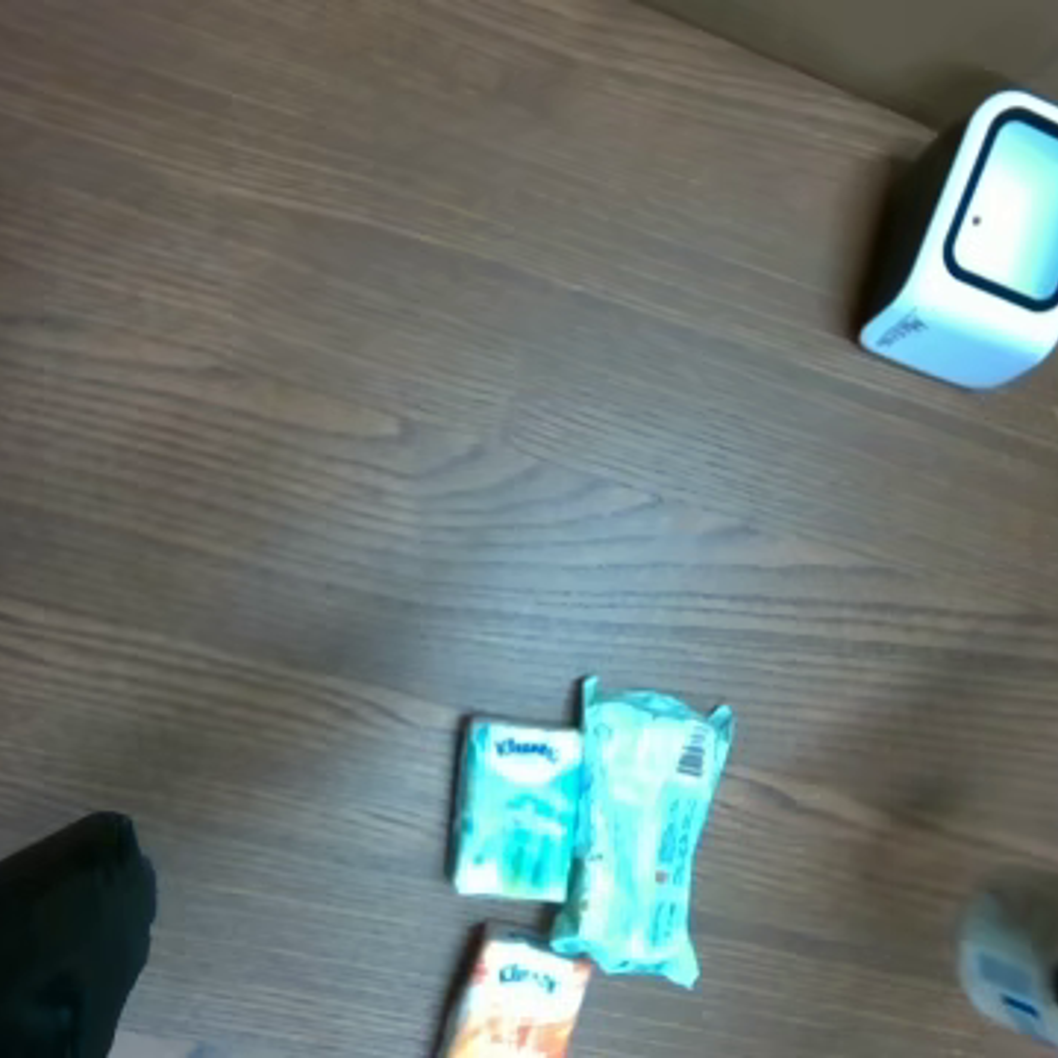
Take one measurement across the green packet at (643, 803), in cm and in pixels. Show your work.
Real size: about 12.4 cm
Endpoints: (620, 971), (659, 694)
Apparent size = sqrt((659 - 620)^2 + (971 - 694)^2) = 280 px
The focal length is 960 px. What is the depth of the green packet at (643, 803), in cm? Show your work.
Depth = focal length * real size / apparent size = 960 * 12.4 / 280 = 42.5 cm
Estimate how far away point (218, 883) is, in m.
0.410
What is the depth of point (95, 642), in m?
0.407
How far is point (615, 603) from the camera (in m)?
0.467
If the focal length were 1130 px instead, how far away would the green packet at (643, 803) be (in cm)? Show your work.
Depth = focal length * real size / apparent size = 1130 * 12.4 / 280 = 50.0 cm
